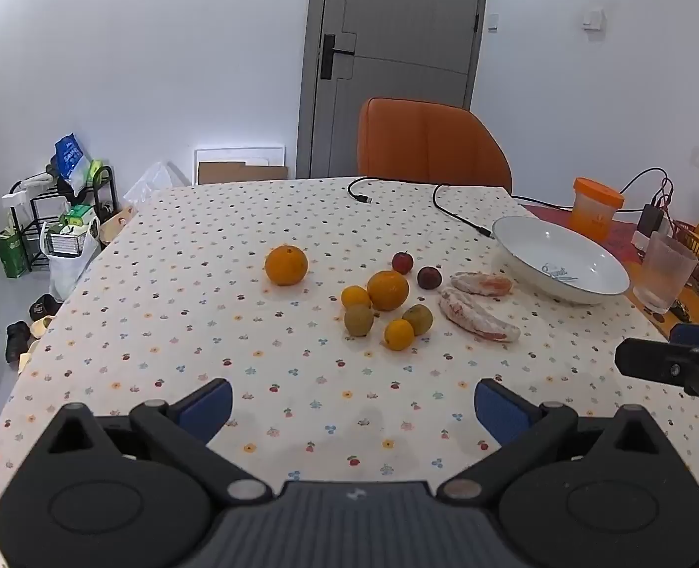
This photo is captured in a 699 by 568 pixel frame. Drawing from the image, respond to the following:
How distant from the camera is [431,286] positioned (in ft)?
1.269

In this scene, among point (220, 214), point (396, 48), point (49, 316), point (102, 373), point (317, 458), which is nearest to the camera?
point (317, 458)

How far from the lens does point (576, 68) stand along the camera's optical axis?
3.201ft

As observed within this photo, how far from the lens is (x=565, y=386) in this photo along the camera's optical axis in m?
0.277

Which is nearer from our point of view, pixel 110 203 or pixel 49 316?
pixel 49 316

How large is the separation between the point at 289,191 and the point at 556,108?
1165 millimetres

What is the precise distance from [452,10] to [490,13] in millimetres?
199

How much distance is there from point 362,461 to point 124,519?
191 mm

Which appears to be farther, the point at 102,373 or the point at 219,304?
the point at 219,304

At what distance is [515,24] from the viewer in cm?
124.9

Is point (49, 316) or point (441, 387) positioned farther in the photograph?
point (49, 316)

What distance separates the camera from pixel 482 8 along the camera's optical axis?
1.444 metres

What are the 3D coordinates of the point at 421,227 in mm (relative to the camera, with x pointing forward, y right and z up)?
(528, 104, 83)

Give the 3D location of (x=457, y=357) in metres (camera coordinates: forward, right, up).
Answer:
(0.300, 0.092, -0.062)

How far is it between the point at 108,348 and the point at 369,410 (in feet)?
0.743

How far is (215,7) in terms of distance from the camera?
1.290 meters

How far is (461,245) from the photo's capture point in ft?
1.603

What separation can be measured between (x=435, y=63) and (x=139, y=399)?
1944 millimetres

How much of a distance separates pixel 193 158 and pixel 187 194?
4.303 ft

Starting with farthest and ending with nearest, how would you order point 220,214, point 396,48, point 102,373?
point 396,48 > point 220,214 > point 102,373

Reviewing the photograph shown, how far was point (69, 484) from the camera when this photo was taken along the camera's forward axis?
47mm

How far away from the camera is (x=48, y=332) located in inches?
10.54

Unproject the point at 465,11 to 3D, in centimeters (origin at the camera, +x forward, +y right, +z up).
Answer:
(146.6, 59.4, 143.0)
